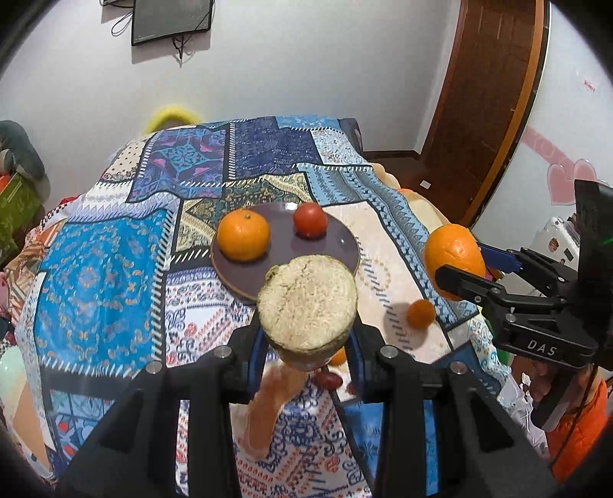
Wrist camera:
I need to know if the dark round plate near (x=245, y=278) is closer than 0.67 m to the camera.
Yes.
As seen in the photo, which lies farther from the camera: the mandarin near (x=243, y=235) or the red tomato near (x=310, y=220)?
red tomato
What depth would a depth sensor at the camera report for the surface at (x=299, y=162) in m? Roughly is fine. Leave out the unit.
0.48
Give the 3D distance separating the red tomato near (x=310, y=220) and the mandarin near (x=243, y=235). Use m. Roughly is fine. Leave out the unit.
0.10
Tell me how far into the scene the surface at (x=114, y=254) sits, measured from the camera. Use m. Roughly is fine. Leave out the unit.
0.24
Pick the nearer of the surface at (x=409, y=211) and the surface at (x=170, y=249).
surface at (x=170, y=249)
How far is the surface at (x=497, y=168) from the dark round plate near (x=245, y=278) in m? Roughly is fine. Leave out the unit.
1.34
